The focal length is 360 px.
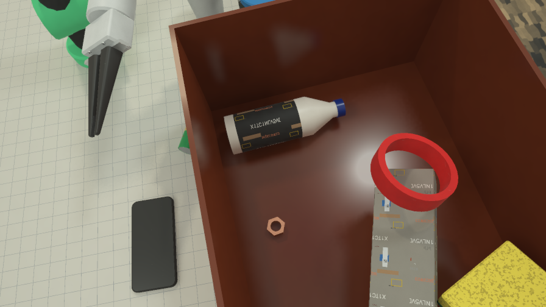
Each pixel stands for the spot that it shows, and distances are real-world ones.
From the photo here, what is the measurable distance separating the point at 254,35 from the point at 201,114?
135 mm

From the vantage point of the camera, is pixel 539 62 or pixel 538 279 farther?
pixel 539 62

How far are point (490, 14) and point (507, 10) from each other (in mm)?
1439

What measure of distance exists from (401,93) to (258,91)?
0.26 m

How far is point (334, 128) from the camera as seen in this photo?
0.64 metres

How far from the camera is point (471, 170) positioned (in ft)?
1.90

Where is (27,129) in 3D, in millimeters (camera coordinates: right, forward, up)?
(-456, 677, 45)

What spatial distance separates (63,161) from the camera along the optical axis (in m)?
0.65

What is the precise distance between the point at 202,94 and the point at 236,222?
21.6cm

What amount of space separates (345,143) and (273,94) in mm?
158

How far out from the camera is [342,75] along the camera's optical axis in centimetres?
66.4

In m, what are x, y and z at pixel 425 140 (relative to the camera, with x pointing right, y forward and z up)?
(0.181, 0.432, 0.016)

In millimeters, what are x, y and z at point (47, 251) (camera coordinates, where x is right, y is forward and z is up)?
(-364, 587, -158)

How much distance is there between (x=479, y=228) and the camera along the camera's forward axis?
55.7 cm

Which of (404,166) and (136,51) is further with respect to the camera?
(136,51)

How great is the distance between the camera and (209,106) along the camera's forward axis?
64.7cm

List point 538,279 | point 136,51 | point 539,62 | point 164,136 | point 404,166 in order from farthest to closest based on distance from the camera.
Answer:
point 539,62, point 136,51, point 164,136, point 404,166, point 538,279

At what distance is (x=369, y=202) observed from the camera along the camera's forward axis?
0.58m

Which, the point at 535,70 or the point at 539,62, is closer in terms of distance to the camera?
the point at 535,70

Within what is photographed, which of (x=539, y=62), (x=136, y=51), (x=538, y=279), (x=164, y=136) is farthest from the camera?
(x=539, y=62)

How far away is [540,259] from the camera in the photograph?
474 millimetres

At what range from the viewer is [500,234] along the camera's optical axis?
547 mm

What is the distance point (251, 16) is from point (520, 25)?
157.1cm
